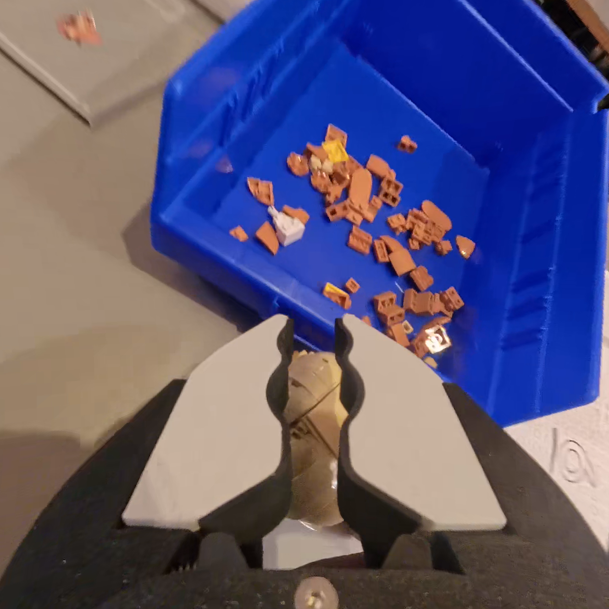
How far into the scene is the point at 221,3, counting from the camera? 28.8 cm
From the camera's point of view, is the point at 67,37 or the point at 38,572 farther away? the point at 67,37
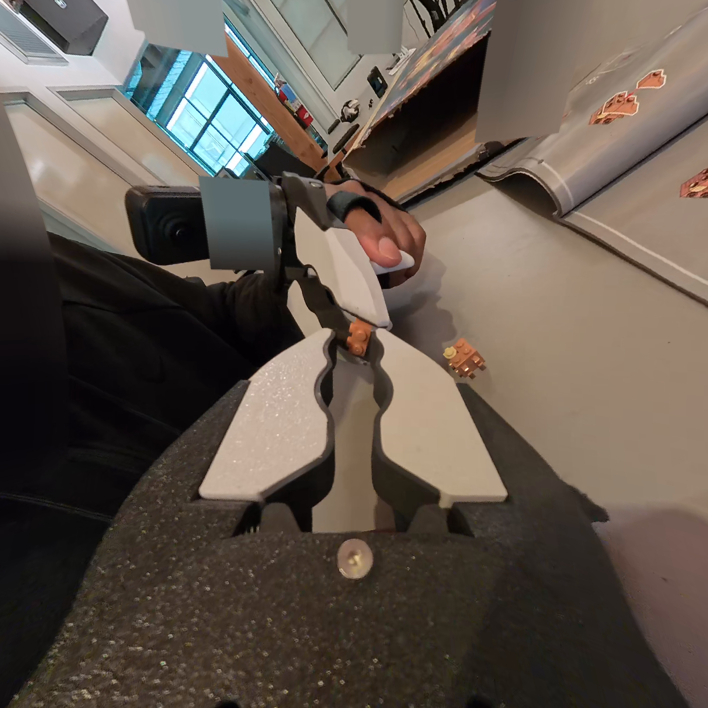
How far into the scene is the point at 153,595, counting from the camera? 4.5 cm
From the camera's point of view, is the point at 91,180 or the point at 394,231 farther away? the point at 91,180
